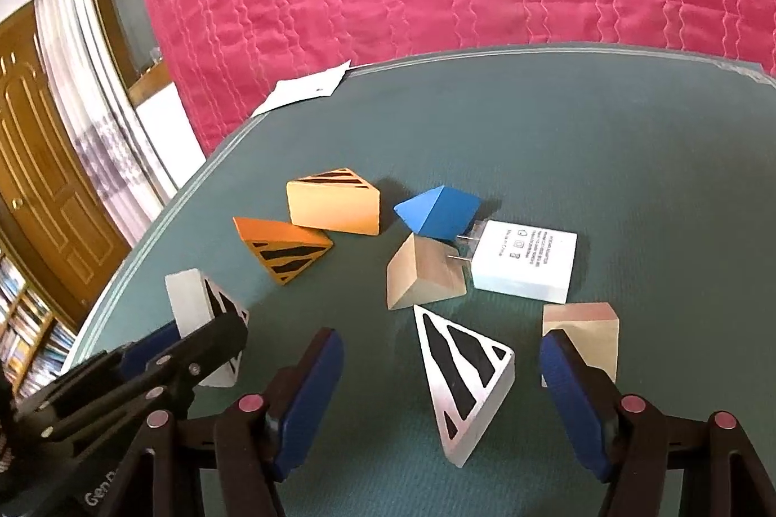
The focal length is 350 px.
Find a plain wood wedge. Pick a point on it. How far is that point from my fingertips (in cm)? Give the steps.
Where the fingertips would meet: pixel (441, 337), depth ≈ 12.9 cm
Plain wood wedge: pixel (423, 280), depth ≈ 15.2 cm
Forward = object depth − fingertip depth = 15.2 − 12.9 = 2.3 cm
Right of the fingertips ≈ -0.8 cm
Down from the fingertips ≈ -1.9 cm
Straight-line distance = √(forward² + right² + down²) = √(2.3² + (-0.8)² + (-1.9)²) = 3.1 cm
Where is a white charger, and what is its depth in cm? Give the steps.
Location: (524, 261)
Edge pixels: (473, 253), (572, 269)
Span in the image = √((572 − 473)² + (269 − 253)²) = 100 px
True span ≈ 4.3 cm
Distance = focal length × true span / span in the image = 350 × 4.3 / 100 = 15.1 cm
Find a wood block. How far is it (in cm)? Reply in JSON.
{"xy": [583, 334], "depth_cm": 11.8}
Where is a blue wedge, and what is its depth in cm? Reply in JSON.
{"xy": [440, 213], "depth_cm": 16.5}
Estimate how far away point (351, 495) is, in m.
0.106
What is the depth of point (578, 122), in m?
0.248
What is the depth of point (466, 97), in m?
0.316
